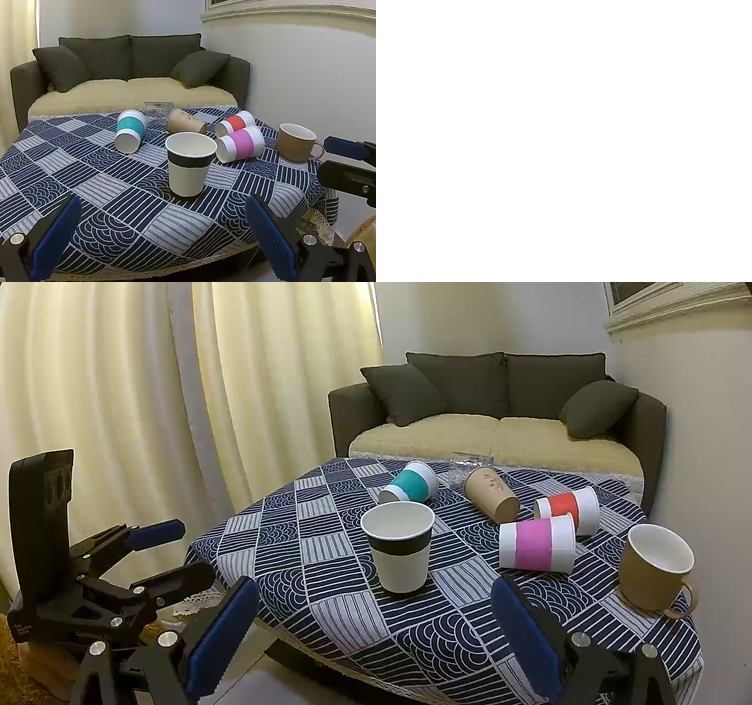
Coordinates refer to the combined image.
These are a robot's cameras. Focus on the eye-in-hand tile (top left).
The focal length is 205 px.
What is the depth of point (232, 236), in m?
0.30
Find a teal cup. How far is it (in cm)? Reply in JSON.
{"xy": [130, 130], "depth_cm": 42.7}
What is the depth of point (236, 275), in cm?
53.3
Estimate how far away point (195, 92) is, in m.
1.07
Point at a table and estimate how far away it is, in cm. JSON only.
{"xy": [104, 183], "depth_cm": 34.7}
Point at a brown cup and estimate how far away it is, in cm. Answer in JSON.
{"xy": [185, 121], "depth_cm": 48.8}
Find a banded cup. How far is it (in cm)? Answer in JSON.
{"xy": [190, 163], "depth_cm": 27.1}
